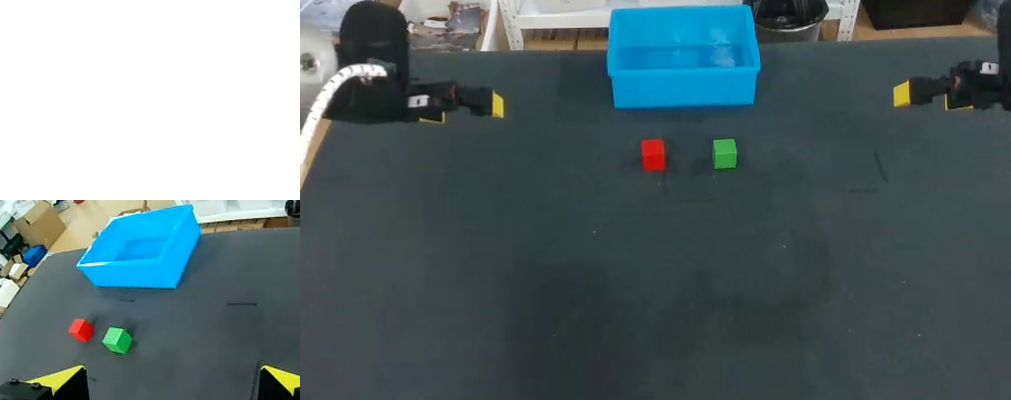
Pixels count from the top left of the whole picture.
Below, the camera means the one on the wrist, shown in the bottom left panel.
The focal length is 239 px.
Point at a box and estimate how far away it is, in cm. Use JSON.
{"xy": [135, 275], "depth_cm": 42.5}
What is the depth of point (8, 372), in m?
0.436
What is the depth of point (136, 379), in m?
0.319
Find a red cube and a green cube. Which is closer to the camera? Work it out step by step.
Red cube: at (81, 329), depth ≈ 40.1 cm
Green cube: at (116, 340), depth ≈ 34.6 cm
Compare the depths: 34.6 < 40.1
Answer: green cube
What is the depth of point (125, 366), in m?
0.342
